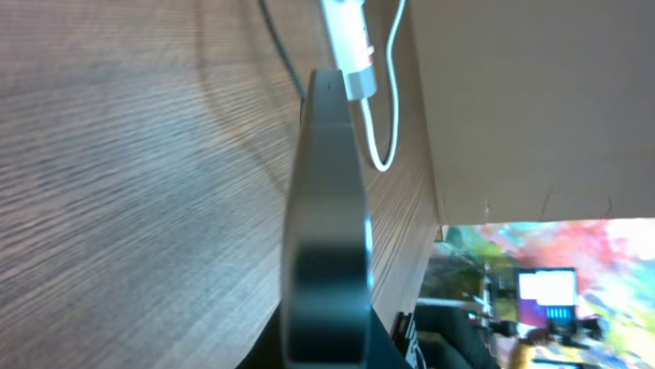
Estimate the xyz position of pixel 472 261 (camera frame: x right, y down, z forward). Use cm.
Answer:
(93.3, 49.8, 224.4)

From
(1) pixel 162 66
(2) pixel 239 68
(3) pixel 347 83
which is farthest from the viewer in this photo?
(3) pixel 347 83

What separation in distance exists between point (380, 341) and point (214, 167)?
0.17 meters

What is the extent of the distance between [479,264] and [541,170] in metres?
1.70

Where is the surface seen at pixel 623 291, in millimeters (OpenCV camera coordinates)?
(1757, 632, 2066)

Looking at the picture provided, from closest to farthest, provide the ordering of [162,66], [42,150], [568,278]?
[42,150]
[162,66]
[568,278]

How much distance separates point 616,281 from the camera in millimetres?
2062

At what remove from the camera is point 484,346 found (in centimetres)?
161.3

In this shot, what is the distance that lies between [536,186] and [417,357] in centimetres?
45.9

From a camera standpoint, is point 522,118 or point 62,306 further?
point 522,118

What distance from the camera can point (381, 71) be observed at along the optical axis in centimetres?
51.3

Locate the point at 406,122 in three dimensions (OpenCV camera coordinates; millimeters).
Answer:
(140, -111, 621)

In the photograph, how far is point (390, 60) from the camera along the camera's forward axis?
54.2 centimetres

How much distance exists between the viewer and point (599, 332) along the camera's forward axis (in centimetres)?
151.2

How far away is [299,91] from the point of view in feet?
1.00

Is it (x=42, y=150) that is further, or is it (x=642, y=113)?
(x=642, y=113)

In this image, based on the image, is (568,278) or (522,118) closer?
(522,118)

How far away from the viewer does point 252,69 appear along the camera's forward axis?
0.25 meters

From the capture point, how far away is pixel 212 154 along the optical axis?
0.690ft

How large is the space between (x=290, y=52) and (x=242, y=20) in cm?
6.1

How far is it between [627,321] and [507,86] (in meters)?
2.28

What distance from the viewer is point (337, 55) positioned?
0.37 metres

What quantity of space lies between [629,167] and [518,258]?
179.1 cm
